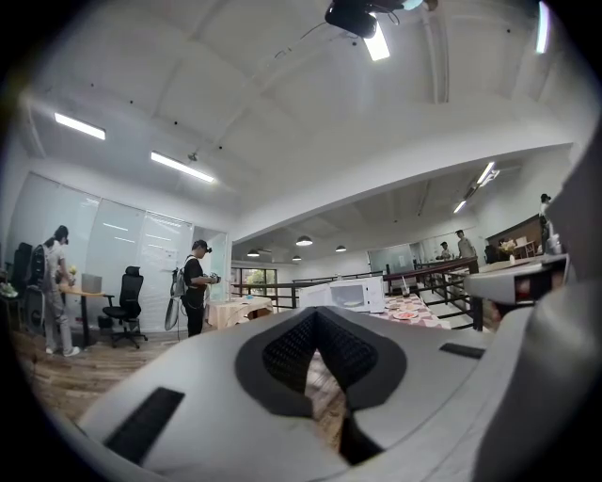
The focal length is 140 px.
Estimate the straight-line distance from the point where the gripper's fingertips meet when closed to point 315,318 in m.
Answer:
0.012

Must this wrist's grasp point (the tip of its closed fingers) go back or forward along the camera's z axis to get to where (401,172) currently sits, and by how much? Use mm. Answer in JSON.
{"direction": "forward", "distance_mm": 1498}

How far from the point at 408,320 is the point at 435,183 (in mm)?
4050

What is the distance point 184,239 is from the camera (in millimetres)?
2624

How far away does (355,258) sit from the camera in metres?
5.239

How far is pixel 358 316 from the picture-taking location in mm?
85

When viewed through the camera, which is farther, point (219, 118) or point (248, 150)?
point (248, 150)

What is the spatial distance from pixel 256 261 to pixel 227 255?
6.992 feet

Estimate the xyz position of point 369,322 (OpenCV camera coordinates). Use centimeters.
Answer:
(3.6, 5.0, 7.4)

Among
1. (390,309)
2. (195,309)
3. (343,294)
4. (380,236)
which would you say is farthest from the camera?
(380,236)

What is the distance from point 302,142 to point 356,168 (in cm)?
126.7

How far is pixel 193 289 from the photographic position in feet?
5.036

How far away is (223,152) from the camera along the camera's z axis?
242.1 cm

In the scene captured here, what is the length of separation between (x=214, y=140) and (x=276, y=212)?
1.887m

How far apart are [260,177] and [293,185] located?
4.000ft

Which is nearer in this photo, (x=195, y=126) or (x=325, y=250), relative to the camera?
(x=195, y=126)

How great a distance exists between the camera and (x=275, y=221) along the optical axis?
276.5cm

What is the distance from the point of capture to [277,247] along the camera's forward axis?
5.658 m

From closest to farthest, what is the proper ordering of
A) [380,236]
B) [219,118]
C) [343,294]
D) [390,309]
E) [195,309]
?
[390,309] → [343,294] → [195,309] → [219,118] → [380,236]

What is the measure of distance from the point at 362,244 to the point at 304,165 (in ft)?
12.270

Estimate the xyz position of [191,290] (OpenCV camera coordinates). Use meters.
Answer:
(-1.549, 0.676, 1.516)

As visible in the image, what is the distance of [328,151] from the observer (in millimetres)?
2373

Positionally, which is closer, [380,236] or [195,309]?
[195,309]

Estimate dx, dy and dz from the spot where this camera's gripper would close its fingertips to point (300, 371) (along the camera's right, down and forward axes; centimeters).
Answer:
(-1.3, 3.9, -3.1)

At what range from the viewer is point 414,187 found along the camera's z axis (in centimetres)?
311.5

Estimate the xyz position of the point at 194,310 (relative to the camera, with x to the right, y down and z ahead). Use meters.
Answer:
(-1.533, 0.953, 1.495)

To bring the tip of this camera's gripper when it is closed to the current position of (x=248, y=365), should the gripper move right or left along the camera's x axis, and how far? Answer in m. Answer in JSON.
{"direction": "left", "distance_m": 0.032}
